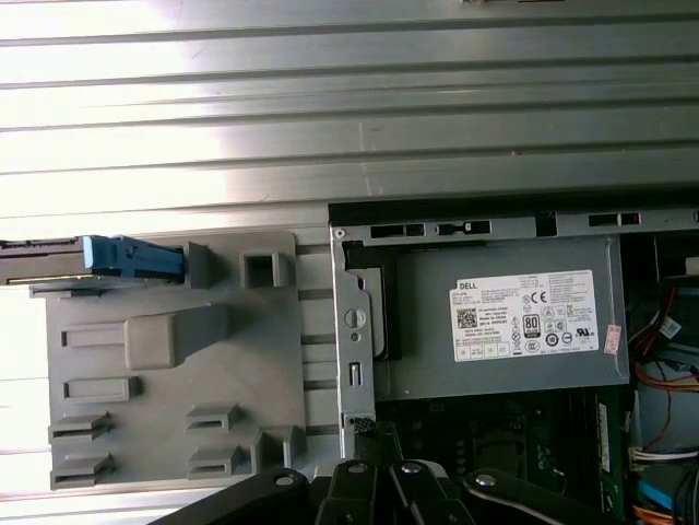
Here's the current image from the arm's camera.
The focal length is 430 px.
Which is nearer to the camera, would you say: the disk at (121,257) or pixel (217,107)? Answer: disk at (121,257)
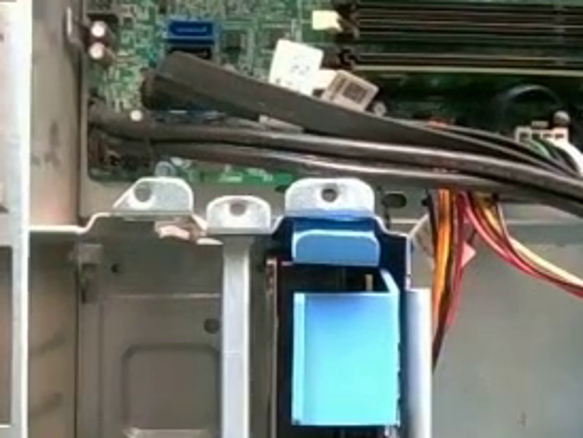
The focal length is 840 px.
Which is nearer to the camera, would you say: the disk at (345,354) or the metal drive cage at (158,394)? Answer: disk
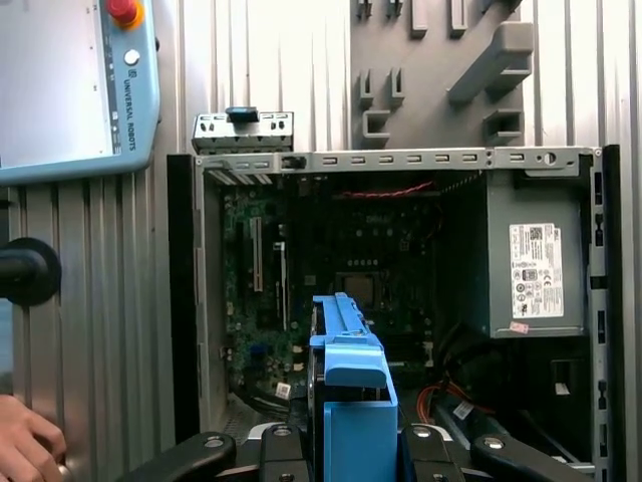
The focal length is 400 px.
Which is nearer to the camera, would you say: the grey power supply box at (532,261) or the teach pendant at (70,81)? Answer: grey power supply box
